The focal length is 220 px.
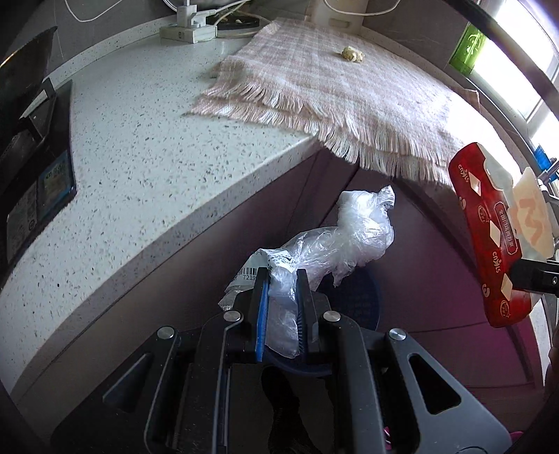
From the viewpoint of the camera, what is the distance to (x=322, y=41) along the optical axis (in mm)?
329

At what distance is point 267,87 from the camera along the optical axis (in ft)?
0.59

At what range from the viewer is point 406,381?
39 mm

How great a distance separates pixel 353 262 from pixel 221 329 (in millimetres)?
95

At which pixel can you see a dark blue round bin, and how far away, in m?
(363, 304), 0.413 m

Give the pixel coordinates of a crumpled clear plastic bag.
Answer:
[349,230]

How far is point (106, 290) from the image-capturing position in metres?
0.10

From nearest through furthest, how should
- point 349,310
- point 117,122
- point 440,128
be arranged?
point 117,122 < point 440,128 < point 349,310

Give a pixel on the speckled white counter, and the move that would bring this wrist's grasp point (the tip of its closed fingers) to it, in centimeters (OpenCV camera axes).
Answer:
(139, 157), offset (-11.0, -8.5, 0.7)

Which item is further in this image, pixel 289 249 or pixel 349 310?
pixel 349 310

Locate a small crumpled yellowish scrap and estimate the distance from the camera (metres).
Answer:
(352,54), 0.266 metres

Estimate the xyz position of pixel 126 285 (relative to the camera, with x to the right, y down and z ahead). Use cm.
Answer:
(-10.6, 4.4, 11.7)

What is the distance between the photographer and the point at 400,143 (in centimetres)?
19.4

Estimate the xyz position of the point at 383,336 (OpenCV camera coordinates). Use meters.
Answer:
(0.038, 0.043, 0.065)

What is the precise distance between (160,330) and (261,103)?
0.19 metres

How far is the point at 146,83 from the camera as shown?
192mm

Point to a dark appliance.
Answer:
(38,157)

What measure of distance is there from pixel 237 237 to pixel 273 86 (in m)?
0.18

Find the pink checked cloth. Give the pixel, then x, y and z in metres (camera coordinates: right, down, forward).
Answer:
[332,91], at (0.057, -0.141, 0.200)

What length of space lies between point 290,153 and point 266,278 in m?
0.10

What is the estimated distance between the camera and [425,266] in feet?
0.97

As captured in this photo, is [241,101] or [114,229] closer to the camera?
[114,229]

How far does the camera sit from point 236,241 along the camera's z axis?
27.6cm
